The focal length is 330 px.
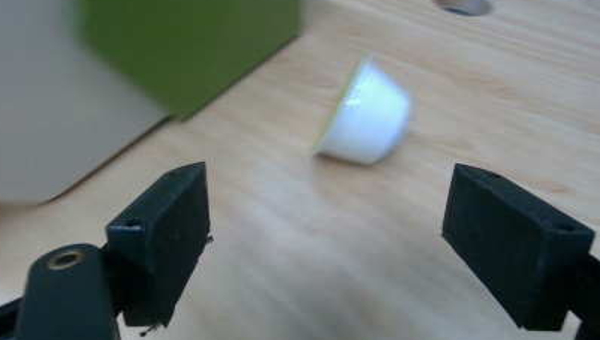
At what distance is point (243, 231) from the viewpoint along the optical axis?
0.14 m

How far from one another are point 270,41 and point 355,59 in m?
0.06

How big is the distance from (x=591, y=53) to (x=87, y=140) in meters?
0.33

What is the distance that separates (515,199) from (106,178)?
0.17m

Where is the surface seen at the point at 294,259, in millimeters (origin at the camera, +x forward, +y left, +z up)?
(138, 3, -38)

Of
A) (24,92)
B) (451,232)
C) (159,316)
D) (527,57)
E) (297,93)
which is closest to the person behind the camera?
(159,316)

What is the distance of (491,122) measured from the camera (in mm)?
191

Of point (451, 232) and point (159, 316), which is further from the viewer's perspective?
point (451, 232)

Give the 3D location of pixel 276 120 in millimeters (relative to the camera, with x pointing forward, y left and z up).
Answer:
(187, 14, 28)

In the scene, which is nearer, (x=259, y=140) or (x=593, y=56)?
(x=259, y=140)

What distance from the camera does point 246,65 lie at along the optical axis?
20.5cm

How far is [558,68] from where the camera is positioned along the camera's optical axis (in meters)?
0.23

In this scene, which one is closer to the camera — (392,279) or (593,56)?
(392,279)

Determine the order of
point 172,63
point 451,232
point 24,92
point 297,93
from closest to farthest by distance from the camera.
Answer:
point 451,232, point 24,92, point 172,63, point 297,93

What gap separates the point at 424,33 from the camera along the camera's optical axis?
0.25 meters

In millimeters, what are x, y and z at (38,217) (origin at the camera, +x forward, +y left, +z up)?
(145, 119, -22)

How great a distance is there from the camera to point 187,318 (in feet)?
0.40

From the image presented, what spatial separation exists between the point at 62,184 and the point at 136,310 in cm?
11.6

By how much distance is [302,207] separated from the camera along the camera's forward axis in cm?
15.3

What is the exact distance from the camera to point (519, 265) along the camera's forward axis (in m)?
0.07

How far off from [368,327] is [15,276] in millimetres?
143

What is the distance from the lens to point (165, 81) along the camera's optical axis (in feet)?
0.52

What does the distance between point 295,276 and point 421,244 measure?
57 mm
